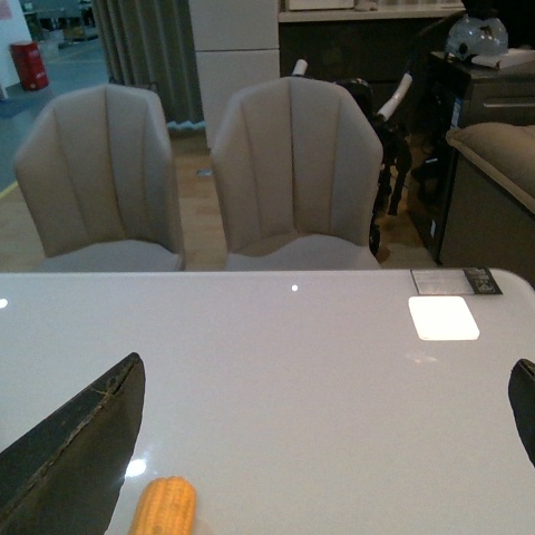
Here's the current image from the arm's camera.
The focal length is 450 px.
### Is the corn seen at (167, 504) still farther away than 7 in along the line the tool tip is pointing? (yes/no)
no

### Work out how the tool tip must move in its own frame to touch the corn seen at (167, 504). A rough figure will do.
left by 11 cm, down by 29 cm, forward by 15 cm

